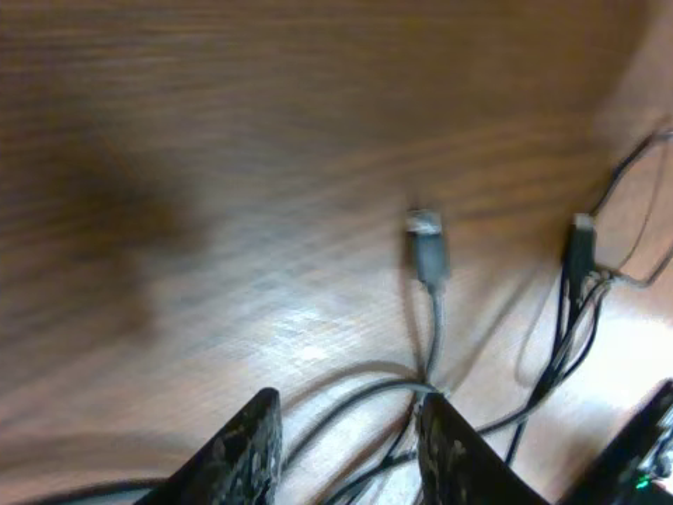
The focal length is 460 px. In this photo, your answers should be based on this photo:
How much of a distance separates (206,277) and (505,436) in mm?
218

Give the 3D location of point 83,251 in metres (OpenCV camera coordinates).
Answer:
(-0.047, 0.000, 0.087)

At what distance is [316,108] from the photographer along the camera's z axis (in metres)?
0.107

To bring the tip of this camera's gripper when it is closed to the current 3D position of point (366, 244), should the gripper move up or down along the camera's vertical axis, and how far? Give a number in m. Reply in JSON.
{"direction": "up", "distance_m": 0.036}

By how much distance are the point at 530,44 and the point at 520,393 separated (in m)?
0.180

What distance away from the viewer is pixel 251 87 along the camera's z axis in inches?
3.79

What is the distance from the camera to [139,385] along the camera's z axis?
4.08 inches

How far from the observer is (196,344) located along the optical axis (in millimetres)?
109

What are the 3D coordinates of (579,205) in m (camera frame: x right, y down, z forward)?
(0.117, -0.023, 0.211)

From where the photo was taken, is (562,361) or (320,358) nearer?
(320,358)

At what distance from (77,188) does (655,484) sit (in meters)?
0.557

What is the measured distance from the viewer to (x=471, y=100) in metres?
0.140

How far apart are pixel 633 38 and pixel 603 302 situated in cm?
15.8

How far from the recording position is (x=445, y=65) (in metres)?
0.127

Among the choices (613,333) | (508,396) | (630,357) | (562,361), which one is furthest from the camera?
(630,357)

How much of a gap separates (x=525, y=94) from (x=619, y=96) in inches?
3.09

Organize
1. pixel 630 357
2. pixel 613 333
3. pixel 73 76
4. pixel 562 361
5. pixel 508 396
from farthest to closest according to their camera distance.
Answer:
pixel 630 357, pixel 613 333, pixel 562 361, pixel 508 396, pixel 73 76

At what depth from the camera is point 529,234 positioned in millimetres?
190

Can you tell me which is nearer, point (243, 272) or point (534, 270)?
point (243, 272)

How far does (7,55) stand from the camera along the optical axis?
72 mm

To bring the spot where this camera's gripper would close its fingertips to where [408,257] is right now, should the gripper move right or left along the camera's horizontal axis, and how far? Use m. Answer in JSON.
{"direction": "right", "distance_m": 0.019}

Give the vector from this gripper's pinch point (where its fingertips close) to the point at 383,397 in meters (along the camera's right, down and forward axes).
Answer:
(0.013, 0.019, 0.069)

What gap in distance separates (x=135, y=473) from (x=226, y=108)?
8.8 centimetres

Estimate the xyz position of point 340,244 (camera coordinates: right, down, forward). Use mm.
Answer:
(1, -2, 126)

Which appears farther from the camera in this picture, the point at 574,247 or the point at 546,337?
the point at 546,337

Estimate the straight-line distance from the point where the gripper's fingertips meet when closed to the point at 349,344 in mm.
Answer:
48

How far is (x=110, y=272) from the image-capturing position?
0.300ft
